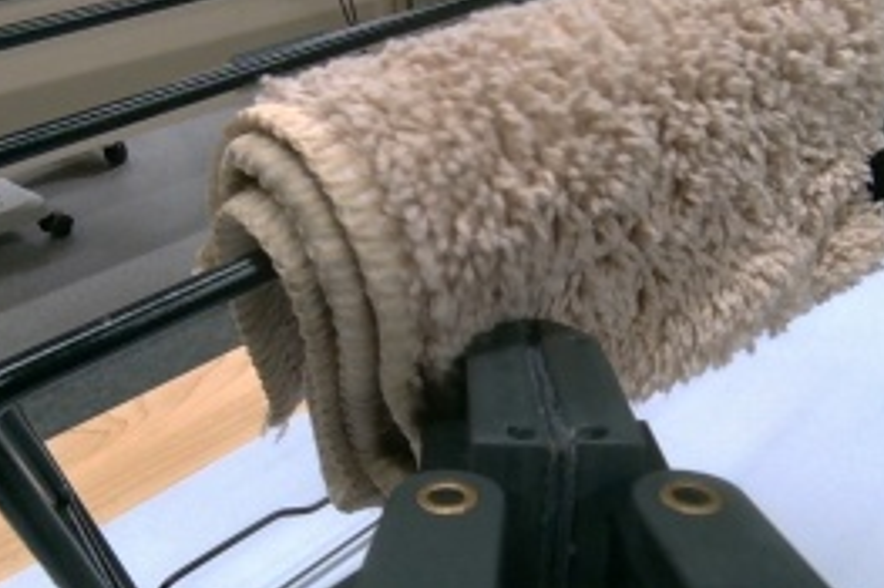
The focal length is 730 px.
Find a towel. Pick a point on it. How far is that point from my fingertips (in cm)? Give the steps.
Where the fingertips would meet: pixel (513, 388), depth ≈ 11.4 cm
Towel: pixel (579, 189), depth ≈ 10.9 cm
Ahead = object depth - fingertip depth = 10.9 - 11.4 = -0.5 cm
Right of the fingertips ≈ 1.0 cm
Down from the fingertips ≈ -3.0 cm
Distance = sqrt(ahead^2 + right^2 + down^2) = sqrt((-0.5)^2 + 1.0^2 + (-3.0)^2) = 3.2 cm
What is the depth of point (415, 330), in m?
0.09
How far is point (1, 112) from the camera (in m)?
1.17
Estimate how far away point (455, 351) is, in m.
0.09
